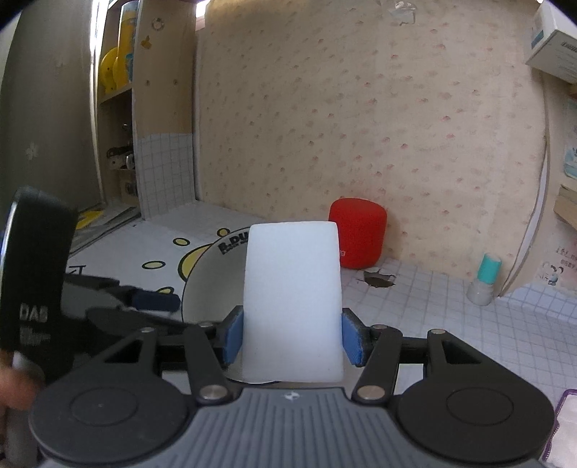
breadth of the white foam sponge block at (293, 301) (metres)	0.050
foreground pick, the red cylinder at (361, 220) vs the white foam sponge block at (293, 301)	white foam sponge block
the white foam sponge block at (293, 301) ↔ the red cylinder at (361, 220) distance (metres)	0.211
